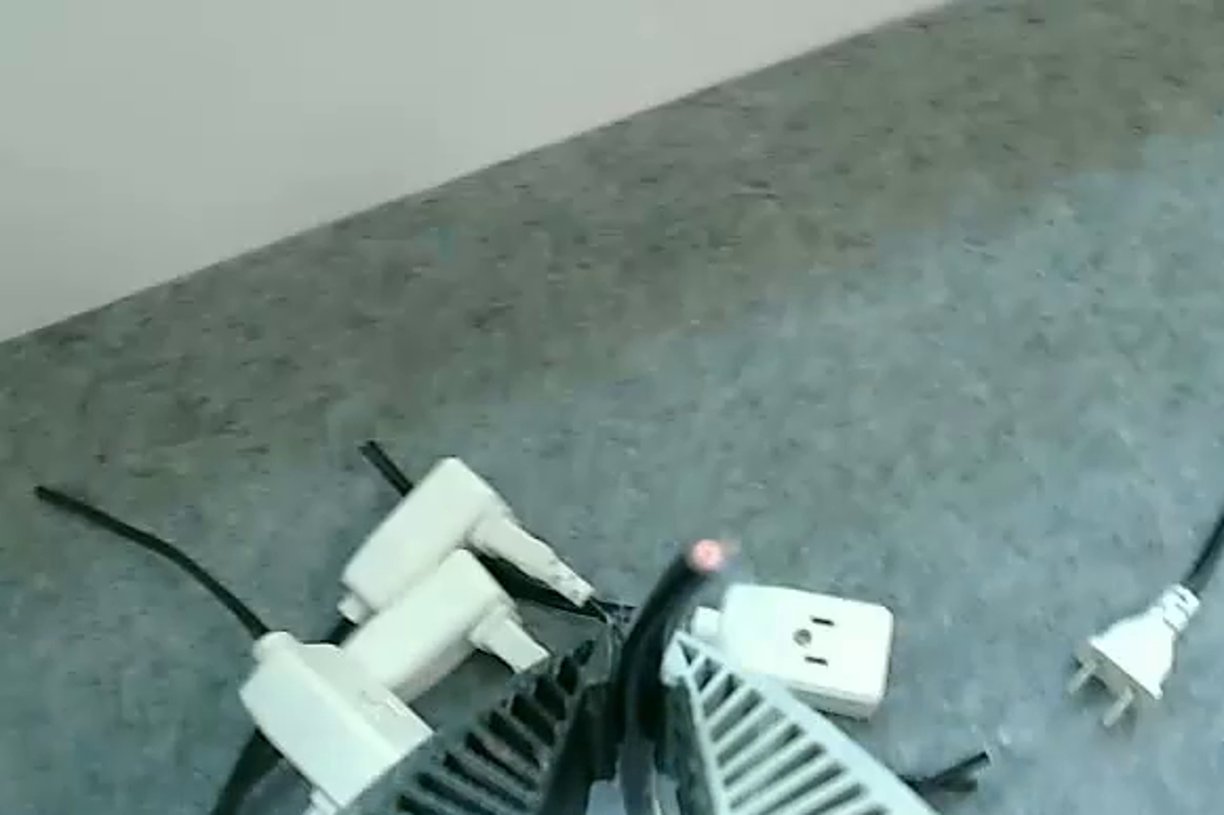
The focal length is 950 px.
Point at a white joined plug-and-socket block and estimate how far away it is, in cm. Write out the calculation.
Position in the image: (822, 643)
Edge pixels: (693, 628), (887, 665)
Apparent span = sqrt((887 - 693)**2 + (665 - 628)**2) = 197 px
Real span ~ 5.4 cm
Distance = focal length * real span / apparent span = 950 * 5.4 / 197 = 26.0 cm
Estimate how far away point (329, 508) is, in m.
0.303
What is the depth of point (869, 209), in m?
0.339
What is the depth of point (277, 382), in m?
0.322
